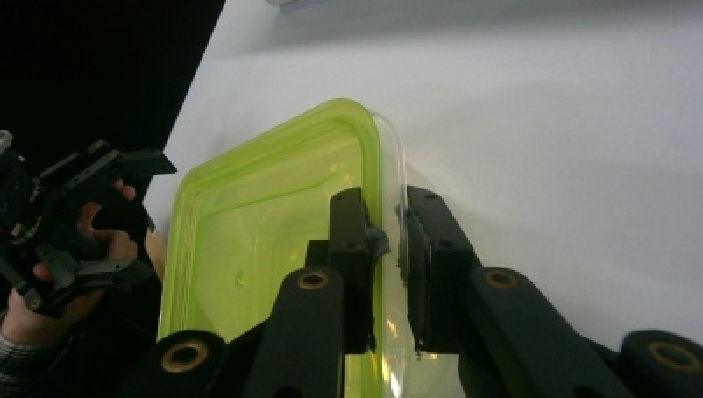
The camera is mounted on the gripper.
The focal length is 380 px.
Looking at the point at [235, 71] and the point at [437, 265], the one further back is the point at [235, 71].
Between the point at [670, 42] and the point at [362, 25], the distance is 0.163 metres.
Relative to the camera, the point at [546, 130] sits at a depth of 0.132 metres.
